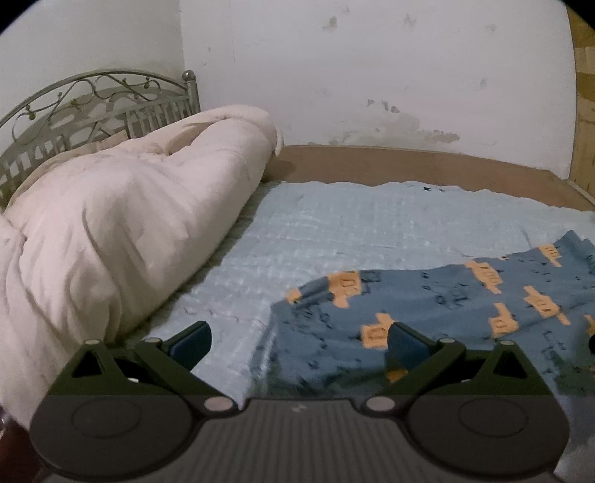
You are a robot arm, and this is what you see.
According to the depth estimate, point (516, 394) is 5 cm from the camera.
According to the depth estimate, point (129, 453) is 4 cm from the camera.
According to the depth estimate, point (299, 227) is 52 cm from the camera.
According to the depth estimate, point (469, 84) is 99 cm from the camera.
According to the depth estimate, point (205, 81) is 146 cm from the camera.
